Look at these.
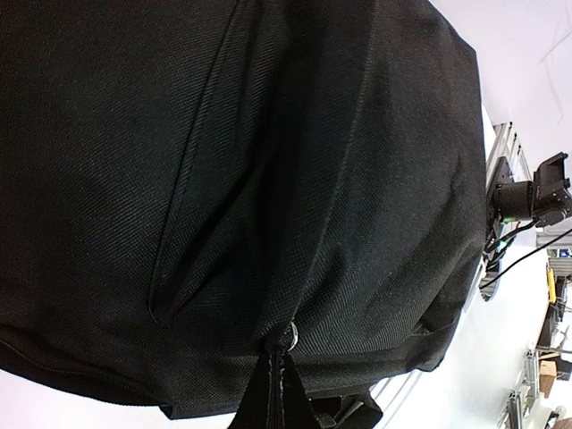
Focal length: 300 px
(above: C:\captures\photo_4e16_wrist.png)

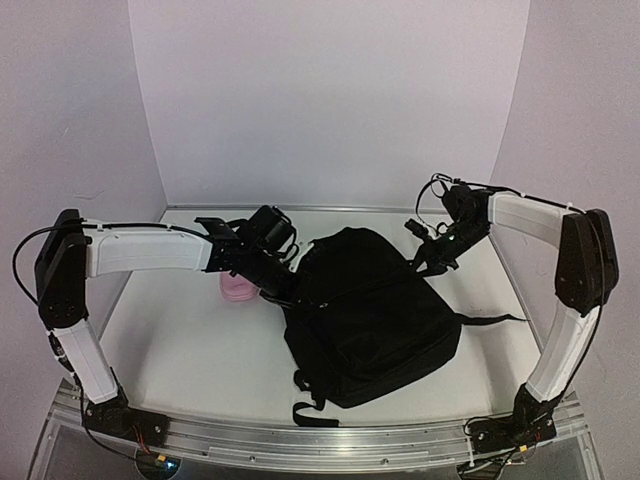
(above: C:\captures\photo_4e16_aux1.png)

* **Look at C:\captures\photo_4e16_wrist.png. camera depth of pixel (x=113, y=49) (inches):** 4
